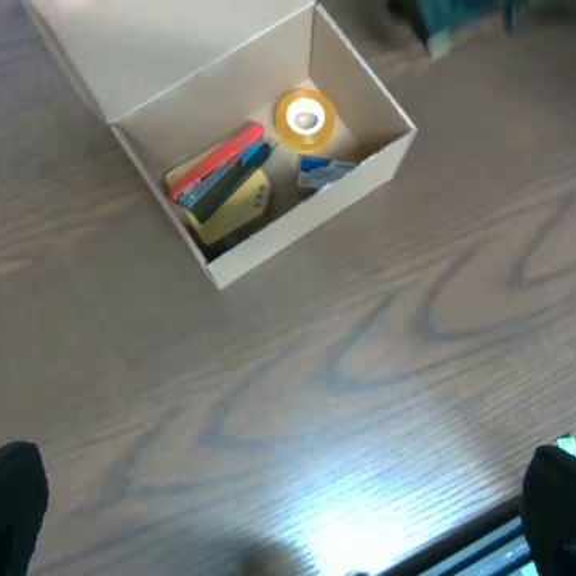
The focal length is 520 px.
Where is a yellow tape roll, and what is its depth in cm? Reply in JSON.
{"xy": [304, 112], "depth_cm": 48.9}
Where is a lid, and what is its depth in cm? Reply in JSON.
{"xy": [135, 42], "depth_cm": 41.1}
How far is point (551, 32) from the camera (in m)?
0.515
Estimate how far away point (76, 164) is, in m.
0.494
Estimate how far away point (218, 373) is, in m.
0.458
